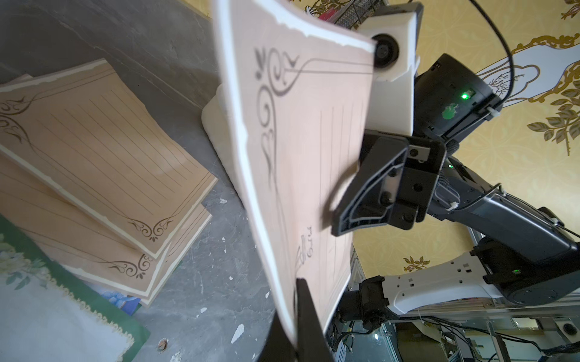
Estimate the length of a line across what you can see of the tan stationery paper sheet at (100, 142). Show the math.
Actual size: about 12.7 cm
Opposite edges: (62, 196), (135, 96)
Apparent size = sqrt((135 - 62)^2 + (196 - 96)^2) = 124 px
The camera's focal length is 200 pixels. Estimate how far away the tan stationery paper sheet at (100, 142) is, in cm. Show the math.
Distance = focal length * actual size / apparent size = 200 * 12.7 / 124 = 20.5 cm
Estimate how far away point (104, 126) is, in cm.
21.6
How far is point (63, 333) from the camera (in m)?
0.152
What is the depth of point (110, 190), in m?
0.199
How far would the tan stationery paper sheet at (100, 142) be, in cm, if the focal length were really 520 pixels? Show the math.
Distance = focal length * actual size / apparent size = 520 * 12.7 / 124 = 53.3 cm
